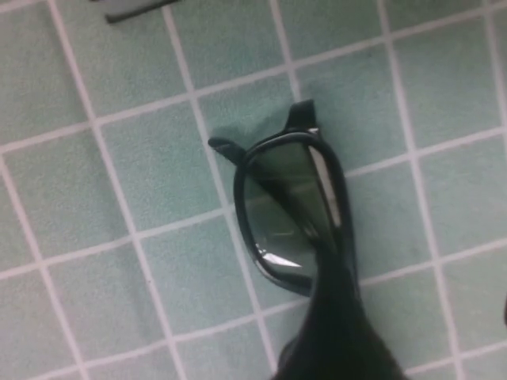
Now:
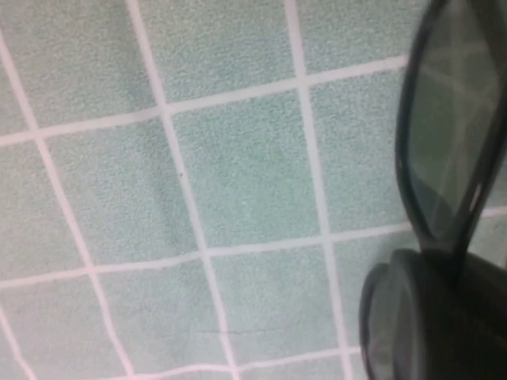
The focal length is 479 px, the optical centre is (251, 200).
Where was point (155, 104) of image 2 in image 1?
[128, 234]
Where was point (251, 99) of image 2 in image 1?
[195, 224]
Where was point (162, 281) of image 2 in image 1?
[138, 368]
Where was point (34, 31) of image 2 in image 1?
[42, 194]
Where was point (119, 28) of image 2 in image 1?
[102, 187]
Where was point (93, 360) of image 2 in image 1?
out of view
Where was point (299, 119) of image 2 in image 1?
[229, 234]
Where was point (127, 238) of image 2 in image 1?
[109, 336]
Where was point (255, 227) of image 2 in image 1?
[206, 315]
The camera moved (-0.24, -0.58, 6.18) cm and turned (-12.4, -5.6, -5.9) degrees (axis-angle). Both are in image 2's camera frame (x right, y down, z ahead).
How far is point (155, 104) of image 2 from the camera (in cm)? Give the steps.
Match in image 1: (128, 234)
Lens distortion: small
With the camera's turn undone = (128, 234) rotated by (12.4, 5.6, 5.9) degrees = (178, 120)
Disparity in x = 178 - 155 = 23 px
Pixels from centre = 178 - 251 = -73 px
Depth = (focal length * move right - pixels from centre * move ahead) / disparity = (479 * (-0.24) - (-73) * 6.18) / 23 = (-114.96 - (-451.14)) / 23 = 336.18 / 23 = 14.6 cm
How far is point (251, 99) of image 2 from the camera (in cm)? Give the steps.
Match in image 1: (195, 224)
Lens distortion: small
With the camera's turn undone = (195, 224) rotated by (12.4, 5.6, 5.9) degrees = (245, 116)
Disparity in y = 116 - 99 = 17 px
Pixels from centre = 116 - 200 = -84 px
Depth = (focal length * move down - pixels from centre * move ahead) / disparity = (479 * (-0.58) - (-84) * 6.18) / 17 = (-277.82 - (-519.12)) / 17 = 241.3 / 17 = 14.2 cm
